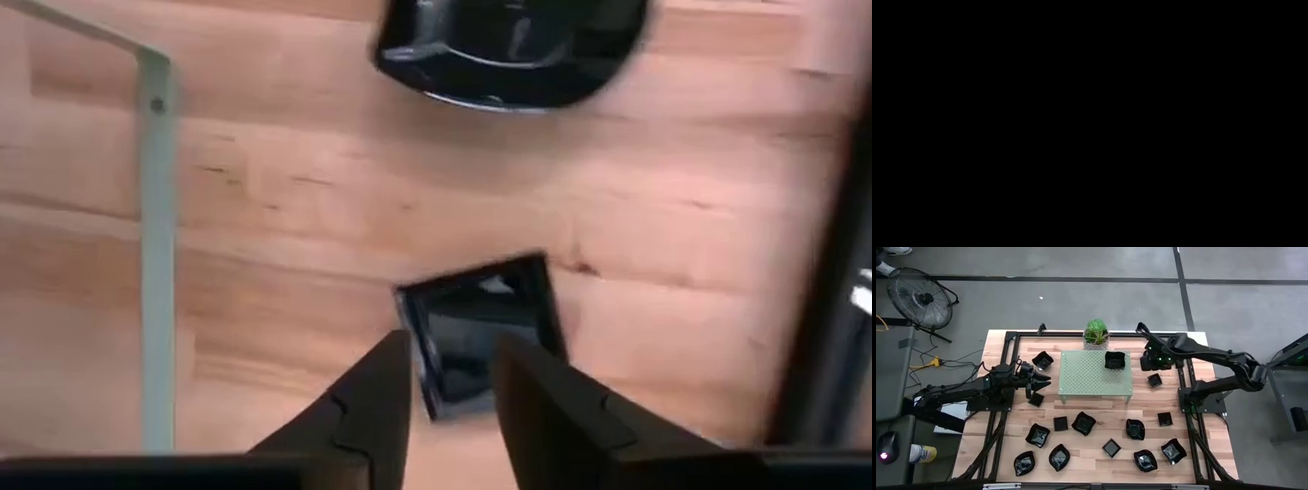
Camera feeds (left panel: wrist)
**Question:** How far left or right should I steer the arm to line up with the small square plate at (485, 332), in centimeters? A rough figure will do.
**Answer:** 2 cm right

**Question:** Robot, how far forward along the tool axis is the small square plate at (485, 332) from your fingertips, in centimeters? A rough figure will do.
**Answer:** 9 cm

